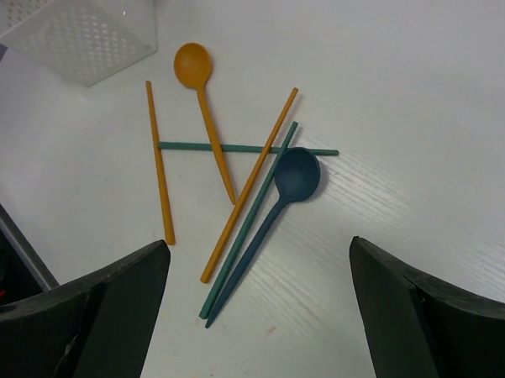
How much farther forward along the gripper's pointing direction is the containers at pixel 85,34 than the fingertips in cm? -> ~26.1 centimetres.
Which one is less far from the gripper tips: the blue spoon at pixel 297,177 or the orange spoon at pixel 202,101? -> The blue spoon.
Which way should the end effector shift to line up with the containers at pixel 85,34, left or right? -> Left.
